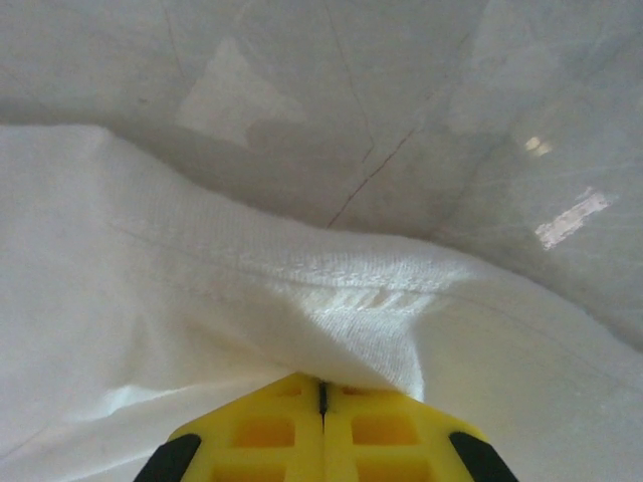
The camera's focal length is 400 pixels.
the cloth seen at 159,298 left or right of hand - left
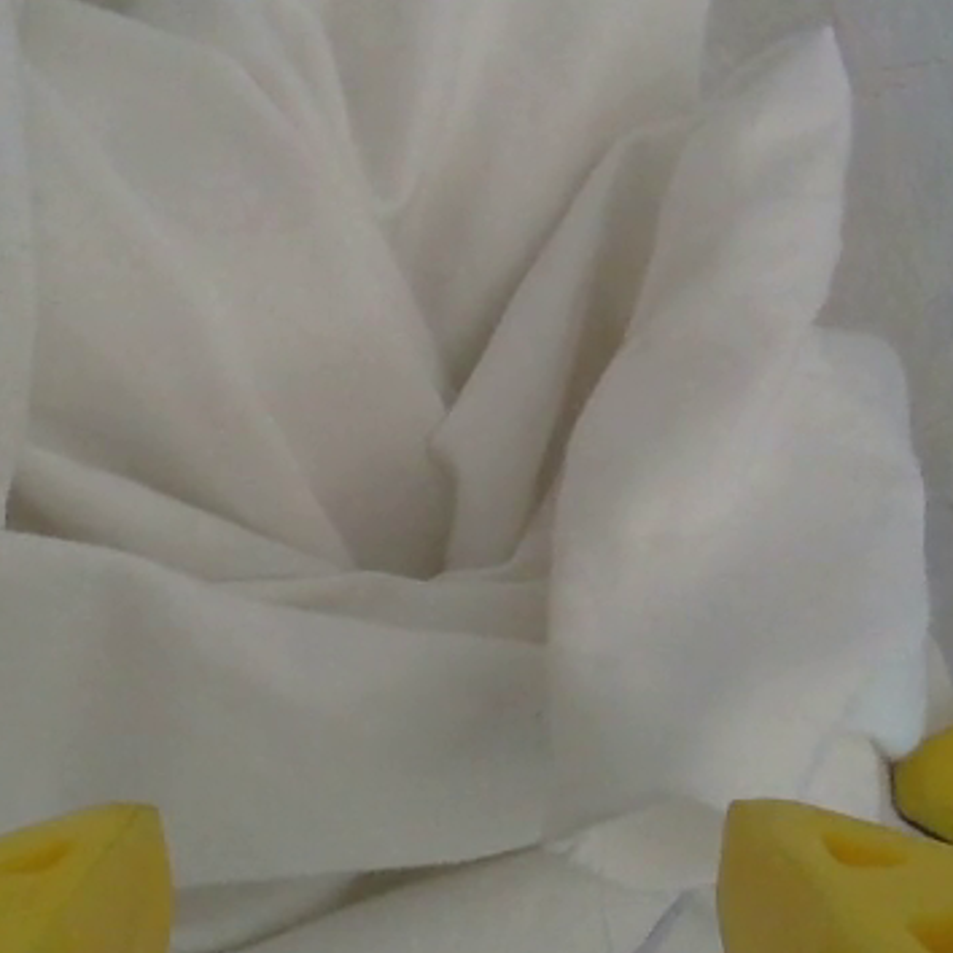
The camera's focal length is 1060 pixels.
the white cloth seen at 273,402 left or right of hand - left
